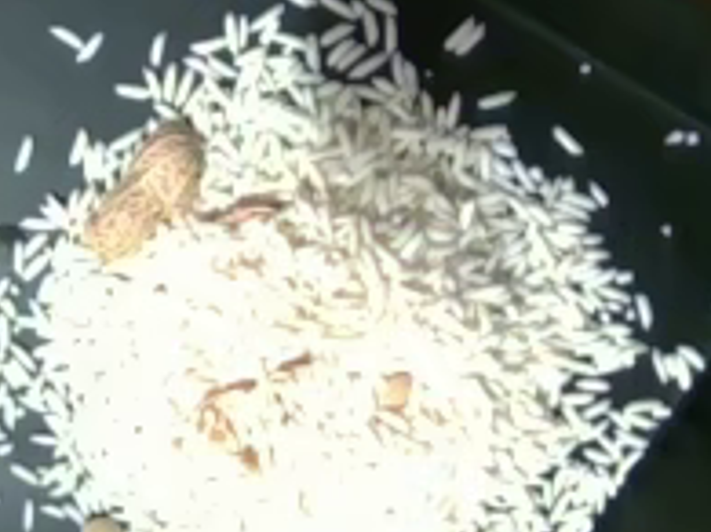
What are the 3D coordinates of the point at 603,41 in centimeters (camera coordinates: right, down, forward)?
(4.1, -3.8, 21.3)

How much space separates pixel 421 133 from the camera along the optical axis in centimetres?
21.5

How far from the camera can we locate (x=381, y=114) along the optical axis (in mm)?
214

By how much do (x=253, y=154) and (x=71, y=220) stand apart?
0.036m

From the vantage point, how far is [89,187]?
213 mm

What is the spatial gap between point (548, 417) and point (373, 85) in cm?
7.0

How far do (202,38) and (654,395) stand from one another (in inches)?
4.20

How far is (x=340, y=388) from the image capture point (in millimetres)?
217

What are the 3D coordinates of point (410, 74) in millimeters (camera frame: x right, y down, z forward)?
(9, -34, 214)

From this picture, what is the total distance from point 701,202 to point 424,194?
50 millimetres

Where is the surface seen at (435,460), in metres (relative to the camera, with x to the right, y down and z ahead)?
(0.014, 0.037, 0.225)

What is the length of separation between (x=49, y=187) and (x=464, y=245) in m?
0.076

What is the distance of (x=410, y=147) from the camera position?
0.215 meters

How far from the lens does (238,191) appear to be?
0.699 feet

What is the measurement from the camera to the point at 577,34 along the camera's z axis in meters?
0.213

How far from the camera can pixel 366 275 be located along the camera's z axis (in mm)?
215

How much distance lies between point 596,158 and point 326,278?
53mm

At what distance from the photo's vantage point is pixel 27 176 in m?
0.213
